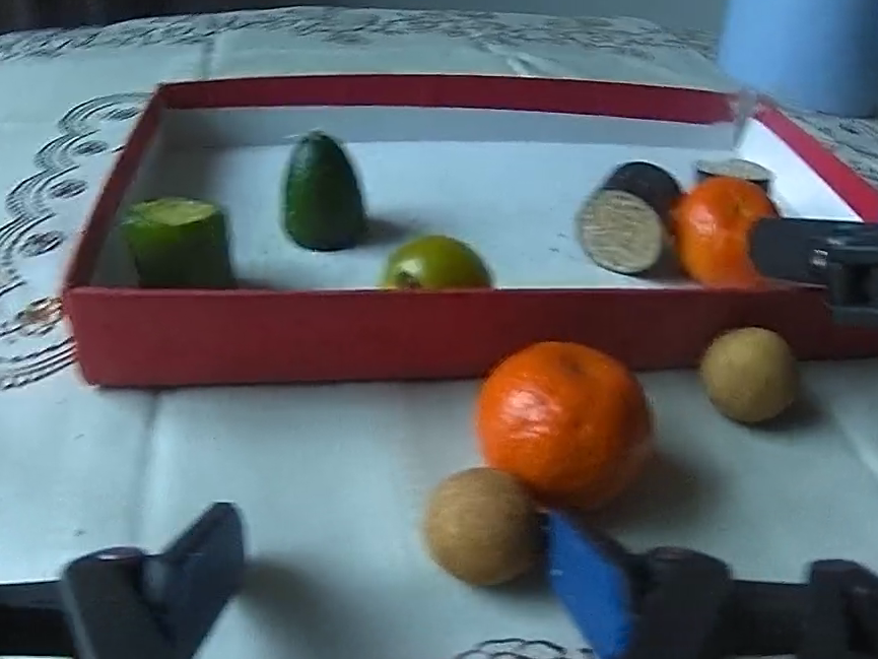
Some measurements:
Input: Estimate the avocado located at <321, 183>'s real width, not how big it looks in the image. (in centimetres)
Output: 2.8 cm
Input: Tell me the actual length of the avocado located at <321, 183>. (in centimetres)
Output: 4.2 cm
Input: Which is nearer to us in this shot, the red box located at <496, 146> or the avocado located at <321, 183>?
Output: the avocado
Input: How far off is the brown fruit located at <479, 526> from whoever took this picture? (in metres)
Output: 0.153 m
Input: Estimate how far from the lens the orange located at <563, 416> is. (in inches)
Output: 6.5 in
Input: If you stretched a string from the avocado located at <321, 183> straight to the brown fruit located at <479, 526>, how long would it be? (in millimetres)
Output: 151 mm
